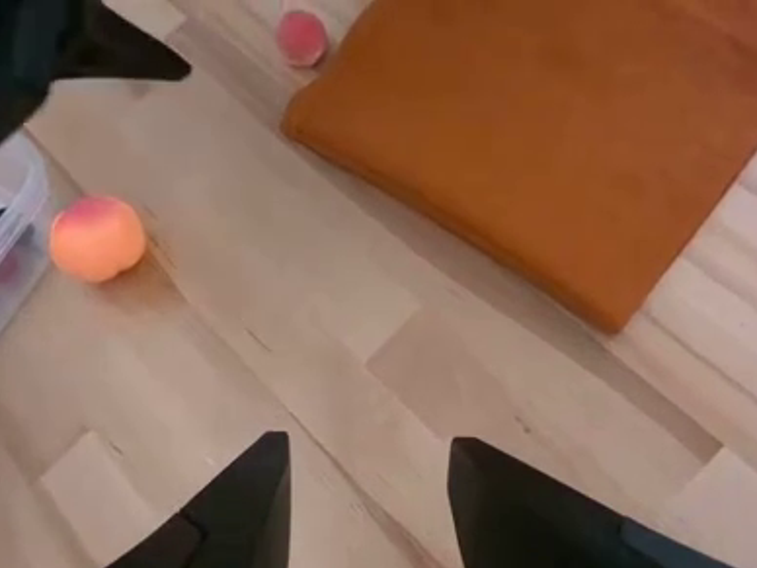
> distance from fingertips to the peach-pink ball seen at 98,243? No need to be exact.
0.29 m
